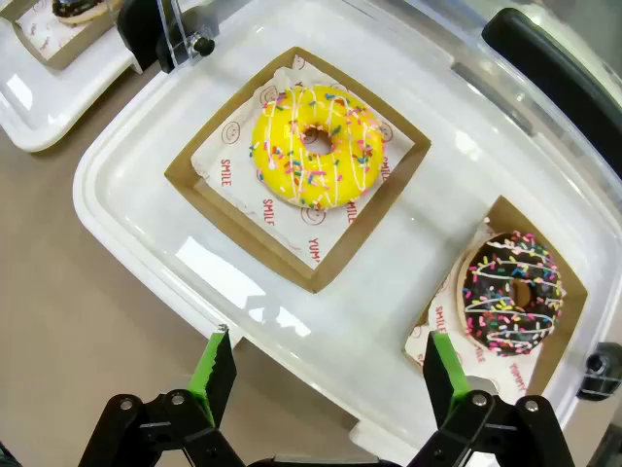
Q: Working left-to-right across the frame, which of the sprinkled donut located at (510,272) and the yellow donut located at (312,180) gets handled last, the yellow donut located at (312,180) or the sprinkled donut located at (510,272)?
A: The sprinkled donut
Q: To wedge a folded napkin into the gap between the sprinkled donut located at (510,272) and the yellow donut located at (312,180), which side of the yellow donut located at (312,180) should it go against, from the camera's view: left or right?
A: Right
